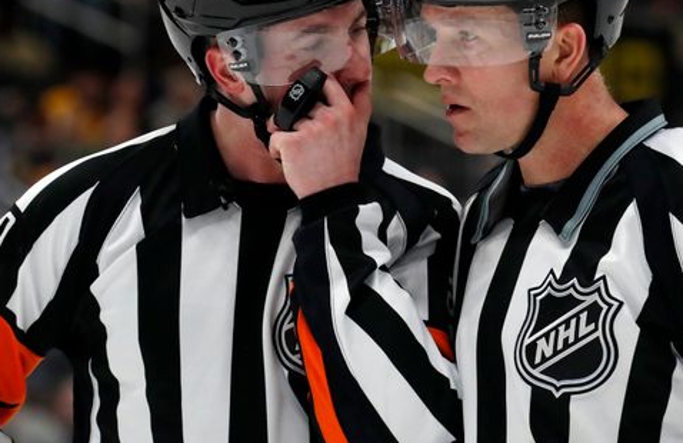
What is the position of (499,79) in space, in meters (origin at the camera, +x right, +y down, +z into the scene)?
(0.26, -0.24, 5.19)

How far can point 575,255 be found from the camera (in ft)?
16.4

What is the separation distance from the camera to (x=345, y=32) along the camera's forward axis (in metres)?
5.45

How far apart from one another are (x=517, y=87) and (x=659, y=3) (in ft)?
49.2

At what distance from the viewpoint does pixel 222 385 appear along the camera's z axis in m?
5.56

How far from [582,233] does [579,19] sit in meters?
0.37

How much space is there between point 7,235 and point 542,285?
117 centimetres

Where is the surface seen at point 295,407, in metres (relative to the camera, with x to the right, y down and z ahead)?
(-0.08, 0.33, 5.58)

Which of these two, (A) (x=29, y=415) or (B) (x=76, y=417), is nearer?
(B) (x=76, y=417)

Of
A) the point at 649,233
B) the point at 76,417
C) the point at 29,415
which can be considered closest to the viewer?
the point at 649,233

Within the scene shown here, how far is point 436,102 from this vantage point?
607 inches

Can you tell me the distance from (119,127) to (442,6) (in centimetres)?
1149

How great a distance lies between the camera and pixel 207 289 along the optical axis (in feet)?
18.4

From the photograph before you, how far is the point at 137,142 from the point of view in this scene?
5982 millimetres

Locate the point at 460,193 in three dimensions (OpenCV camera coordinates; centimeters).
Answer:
(53, -12, 1402)

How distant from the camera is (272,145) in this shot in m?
5.37

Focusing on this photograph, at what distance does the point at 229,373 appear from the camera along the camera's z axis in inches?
219

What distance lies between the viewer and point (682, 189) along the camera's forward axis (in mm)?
4865

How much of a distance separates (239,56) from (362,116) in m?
0.24

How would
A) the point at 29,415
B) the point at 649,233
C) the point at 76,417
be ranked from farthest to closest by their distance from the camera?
the point at 29,415
the point at 76,417
the point at 649,233

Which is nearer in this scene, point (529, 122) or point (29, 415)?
point (529, 122)

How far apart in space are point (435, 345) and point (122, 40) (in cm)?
1500
